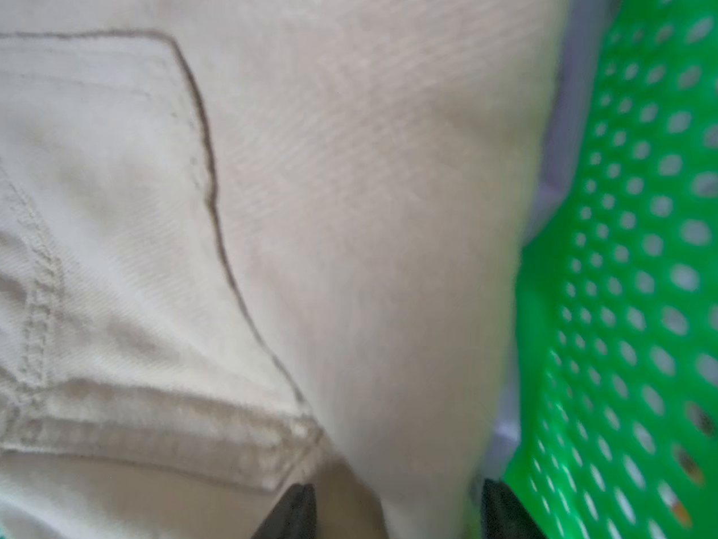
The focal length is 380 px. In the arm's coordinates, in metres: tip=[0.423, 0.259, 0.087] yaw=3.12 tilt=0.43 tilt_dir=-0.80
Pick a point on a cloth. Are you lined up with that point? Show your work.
Cloth: at (201, 157)
Going straight down, the gripper lands at: (403, 503)
Offset right in the image ≈ -0.044 m
Offset up in the image ≈ 0.077 m
Image right, in the arm's axes = (cos(yaw), sin(yaw)) = (cos(3.12), sin(3.12)) = (-1.000, 0.022)
Image up, in the arm's axes = (-sin(yaw), cos(yaw)) = (-0.022, -1.000)
Move = offset right × image right + offset up × image up = -0.044 × (-1.000, 0.022) + 0.077 × (-0.022, -1.000) = (0.042, -0.078) m
Target = tip + move = (0.423, 0.259) + (0.042, -0.078) = (0.465, 0.181) m
Distance to move = √(0.042² + (-0.078)²) = 0.089 m
Lined up (within 0.02 m)? 0.089 ≥ 0.02, so no
